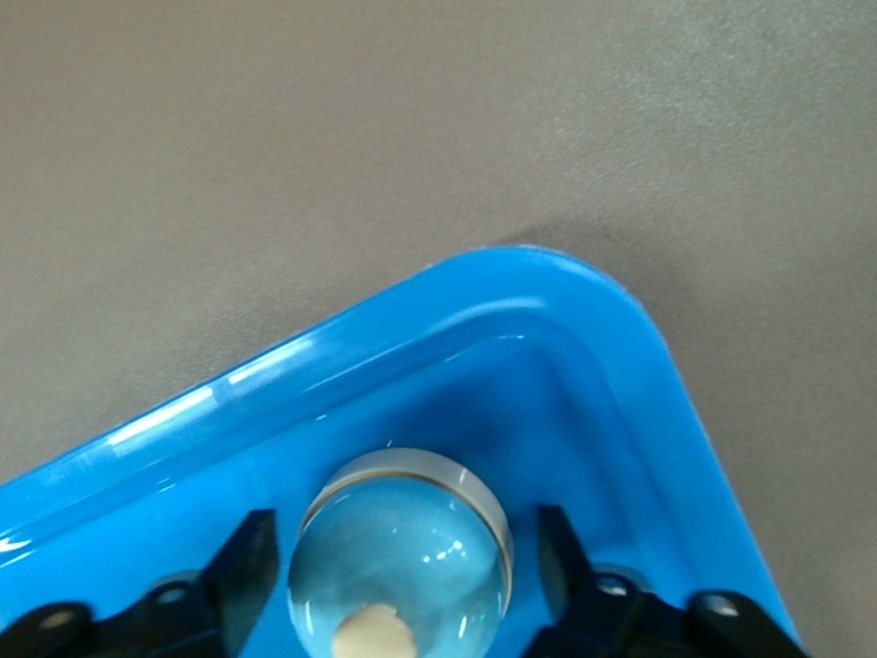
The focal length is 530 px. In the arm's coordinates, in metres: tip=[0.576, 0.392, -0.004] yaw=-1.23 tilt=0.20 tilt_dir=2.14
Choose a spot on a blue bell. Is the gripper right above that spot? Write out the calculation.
Blue bell: pixel (400, 557)
Spot straight below the gripper: (406, 524)
Gap right in the picture ~ 0.008 m
Gap up in the picture ~ 0.014 m (as if seen from straight overhead; perspective puts the point's pixel below the landing spot)
Picture right, in the arm's axes = (cos(yaw), sin(yaw)) = (cos(-1.23), sin(-1.23)) = (0.334, -0.942)
Picture up, in the arm's axes = (-sin(yaw), cos(yaw)) = (0.942, 0.334)
Move = gap right * picture right + gap up * picture up = 0.008 * (0.334, -0.942) + 0.014 * (0.942, 0.334) = (0.016, -0.003) m
Goal = tip + move = (0.576, 0.392) + (0.016, -0.003) = (0.592, 0.389) m
Length of the move = sqrt(0.016**2 + (-0.003)**2) = 0.016 m
Lined up (within 0.02 m)? 0.016 < 0.02, so yes
